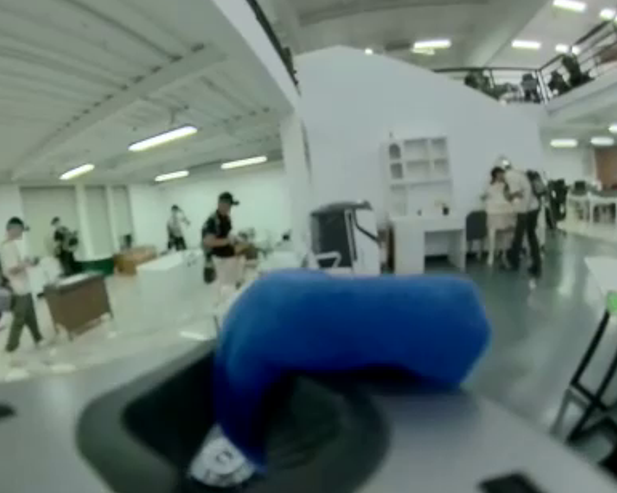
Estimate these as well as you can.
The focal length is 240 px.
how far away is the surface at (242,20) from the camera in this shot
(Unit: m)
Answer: 1.247m
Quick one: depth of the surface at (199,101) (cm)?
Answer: 245.1cm
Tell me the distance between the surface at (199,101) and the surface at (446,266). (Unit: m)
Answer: 4.075m
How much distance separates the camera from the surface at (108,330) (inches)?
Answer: 97.9in
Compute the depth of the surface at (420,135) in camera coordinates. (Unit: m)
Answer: 3.333m
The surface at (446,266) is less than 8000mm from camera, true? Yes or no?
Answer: yes
